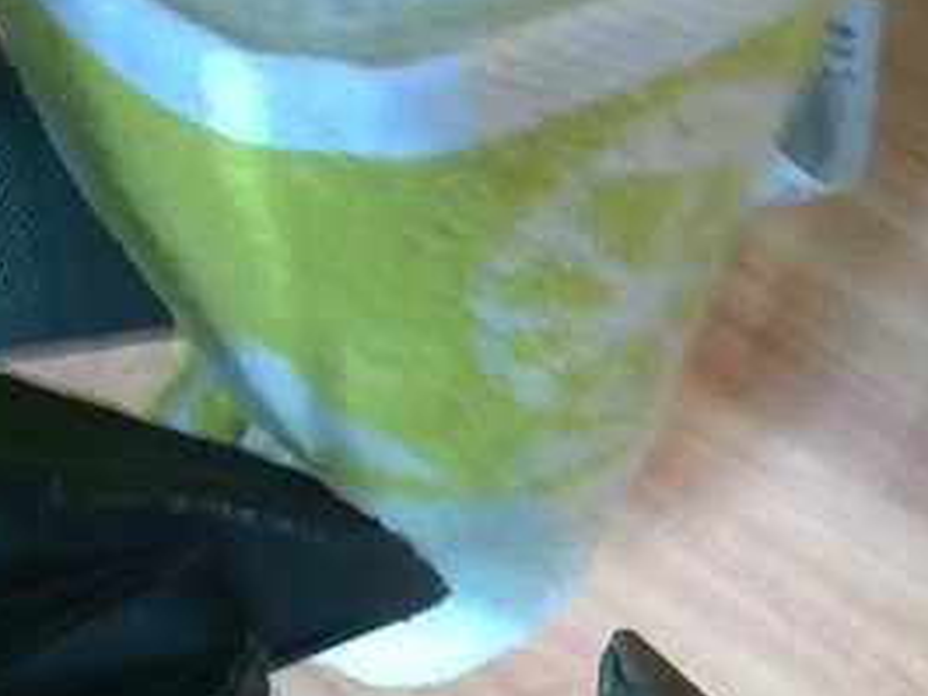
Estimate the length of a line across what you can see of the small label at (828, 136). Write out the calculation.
Actual span ≈ 2.1 cm
Edges: (800, 202), (881, 20)
Apparent span = √((881 - 800)² + (202 - 20)²) = 199 px
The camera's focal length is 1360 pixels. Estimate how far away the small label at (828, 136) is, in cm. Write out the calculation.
Distance = focal length × actual span / apparent span = 1360 × 2.1 / 199 = 14.4 cm
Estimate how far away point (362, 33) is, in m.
0.09
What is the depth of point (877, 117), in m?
0.14
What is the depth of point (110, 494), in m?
0.12
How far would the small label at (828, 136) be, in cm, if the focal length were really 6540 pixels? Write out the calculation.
Distance = focal length × actual span / apparent span = 6540 × 2.1 / 199 = 69.0 cm
